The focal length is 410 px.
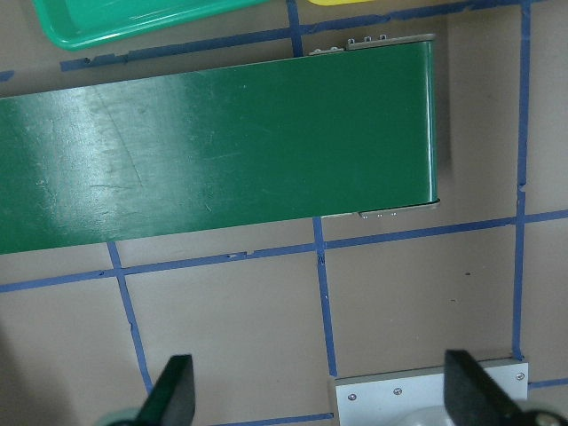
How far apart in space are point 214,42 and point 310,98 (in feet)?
0.433

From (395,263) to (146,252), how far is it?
0.299m

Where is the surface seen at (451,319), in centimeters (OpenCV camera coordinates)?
(20.9, 13.4, 52.1)

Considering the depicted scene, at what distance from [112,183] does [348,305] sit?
0.308 m

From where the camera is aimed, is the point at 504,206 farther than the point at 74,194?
Yes

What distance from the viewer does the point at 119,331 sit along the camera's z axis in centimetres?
52.6

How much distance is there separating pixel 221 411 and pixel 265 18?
495mm

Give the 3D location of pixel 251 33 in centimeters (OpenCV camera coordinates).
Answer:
(-3.5, -18.5, 42.4)

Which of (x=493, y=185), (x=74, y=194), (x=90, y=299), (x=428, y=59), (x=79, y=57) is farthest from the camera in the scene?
(x=90, y=299)

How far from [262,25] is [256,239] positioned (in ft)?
0.765

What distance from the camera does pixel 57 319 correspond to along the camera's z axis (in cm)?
52.1

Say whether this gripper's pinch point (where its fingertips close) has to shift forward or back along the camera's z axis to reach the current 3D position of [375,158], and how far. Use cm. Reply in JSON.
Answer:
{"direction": "forward", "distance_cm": 22.8}

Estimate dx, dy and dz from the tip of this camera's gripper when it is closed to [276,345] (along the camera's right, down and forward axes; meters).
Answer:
(-0.024, 0.113, 0.372)

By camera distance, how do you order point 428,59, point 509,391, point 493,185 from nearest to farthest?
point 428,59 → point 493,185 → point 509,391

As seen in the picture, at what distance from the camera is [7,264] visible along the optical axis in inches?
19.64

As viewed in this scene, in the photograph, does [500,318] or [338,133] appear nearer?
[338,133]

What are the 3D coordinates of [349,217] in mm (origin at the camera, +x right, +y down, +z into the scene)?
(74, 6, 481)

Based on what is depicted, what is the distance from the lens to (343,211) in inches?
15.83

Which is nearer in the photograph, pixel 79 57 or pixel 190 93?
pixel 190 93

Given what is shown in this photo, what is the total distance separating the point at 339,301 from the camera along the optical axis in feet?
1.684

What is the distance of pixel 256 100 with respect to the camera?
374 millimetres

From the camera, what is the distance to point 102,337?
0.528 meters

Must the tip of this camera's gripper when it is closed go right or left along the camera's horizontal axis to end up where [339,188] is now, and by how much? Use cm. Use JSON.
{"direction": "right", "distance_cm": 4.0}

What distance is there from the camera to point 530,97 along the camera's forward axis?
442mm

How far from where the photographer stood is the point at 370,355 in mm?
536

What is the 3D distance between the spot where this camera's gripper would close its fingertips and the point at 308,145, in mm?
255

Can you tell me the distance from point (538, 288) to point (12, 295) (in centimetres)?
65.2
